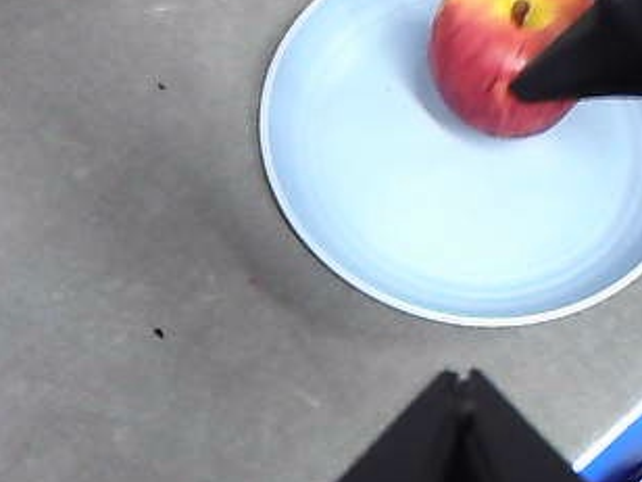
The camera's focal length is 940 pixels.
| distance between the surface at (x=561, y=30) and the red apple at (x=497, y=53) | 3 cm |
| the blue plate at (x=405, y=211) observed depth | 42 cm |
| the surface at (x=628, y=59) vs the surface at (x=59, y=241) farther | The surface at (x=59, y=241) |
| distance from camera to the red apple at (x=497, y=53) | 39 cm |
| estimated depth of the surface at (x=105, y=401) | 41 cm |
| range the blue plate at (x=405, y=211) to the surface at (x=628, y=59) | 12 cm |
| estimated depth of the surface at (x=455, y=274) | 41 cm |
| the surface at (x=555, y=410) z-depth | 39 cm |
